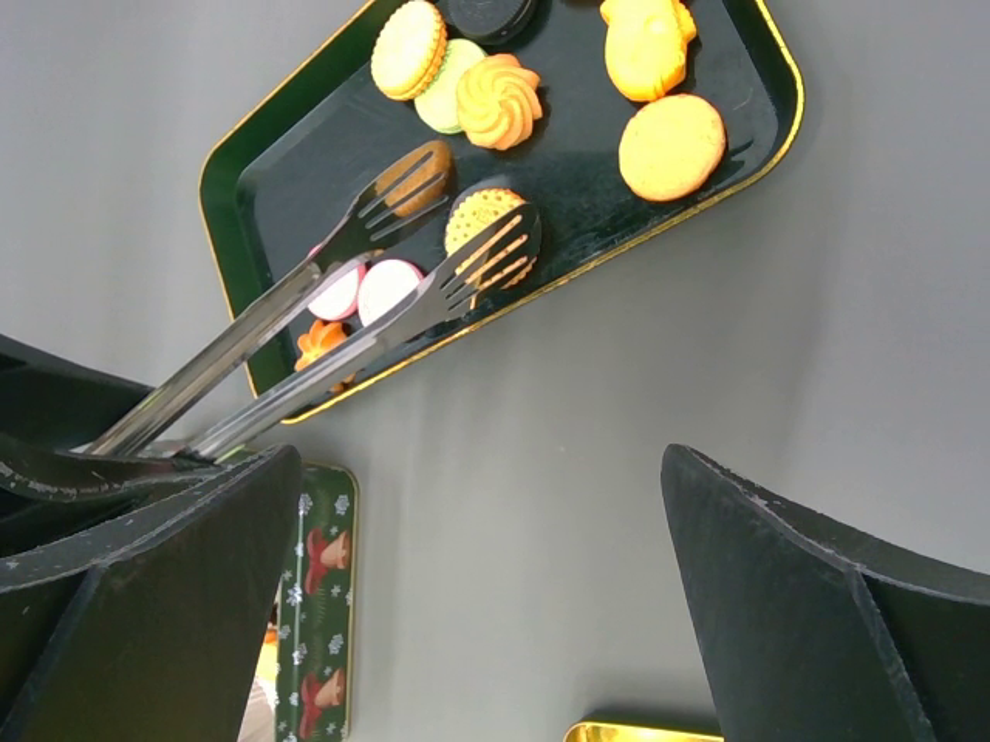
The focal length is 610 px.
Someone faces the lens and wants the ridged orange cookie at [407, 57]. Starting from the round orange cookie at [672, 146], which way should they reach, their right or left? Right
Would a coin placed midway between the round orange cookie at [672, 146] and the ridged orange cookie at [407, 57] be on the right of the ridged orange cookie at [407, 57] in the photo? Yes
